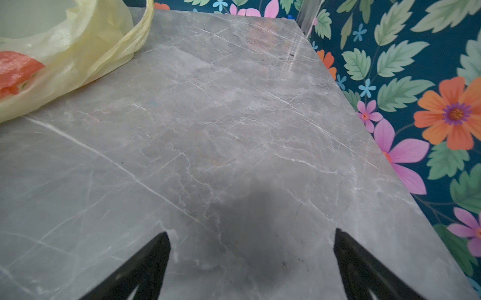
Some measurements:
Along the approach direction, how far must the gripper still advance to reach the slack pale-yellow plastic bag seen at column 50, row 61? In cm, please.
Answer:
11.4 cm
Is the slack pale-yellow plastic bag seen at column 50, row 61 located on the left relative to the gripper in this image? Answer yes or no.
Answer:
yes
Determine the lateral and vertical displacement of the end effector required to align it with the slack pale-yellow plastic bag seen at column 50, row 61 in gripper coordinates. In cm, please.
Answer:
left by 19.0 cm, then up by 8.4 cm
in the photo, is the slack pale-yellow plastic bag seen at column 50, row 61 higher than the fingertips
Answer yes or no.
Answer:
yes
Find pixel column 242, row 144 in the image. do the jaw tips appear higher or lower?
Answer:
lower
